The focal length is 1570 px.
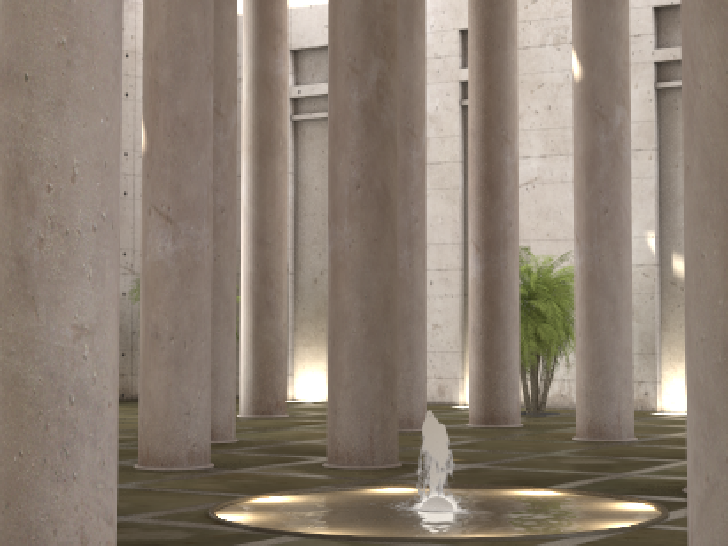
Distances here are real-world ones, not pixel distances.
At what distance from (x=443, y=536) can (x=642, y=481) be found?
4.58 meters

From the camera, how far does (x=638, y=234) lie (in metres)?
28.5

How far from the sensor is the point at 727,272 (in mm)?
9077

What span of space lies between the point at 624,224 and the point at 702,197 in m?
12.4

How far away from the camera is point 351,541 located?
38.3 feet

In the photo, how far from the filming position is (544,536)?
11762 millimetres

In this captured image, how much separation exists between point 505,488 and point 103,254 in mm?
7353

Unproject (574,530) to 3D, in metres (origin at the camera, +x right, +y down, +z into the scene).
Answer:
(1.64, 1.99, 12.21)

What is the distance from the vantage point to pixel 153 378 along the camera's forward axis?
17497mm

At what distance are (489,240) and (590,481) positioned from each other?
8783mm

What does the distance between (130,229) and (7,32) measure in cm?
2482

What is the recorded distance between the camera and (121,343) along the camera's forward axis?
109 ft

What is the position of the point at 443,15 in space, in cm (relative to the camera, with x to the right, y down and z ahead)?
(159, -512, 3098)

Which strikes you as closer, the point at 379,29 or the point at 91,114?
the point at 91,114

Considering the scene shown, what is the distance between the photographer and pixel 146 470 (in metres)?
17.3

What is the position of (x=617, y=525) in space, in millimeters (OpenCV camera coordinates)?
(2016, 2003, 12517)

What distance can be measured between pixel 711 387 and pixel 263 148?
18593 mm

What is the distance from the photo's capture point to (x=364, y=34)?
17.6 m

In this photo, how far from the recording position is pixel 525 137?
29.9 m
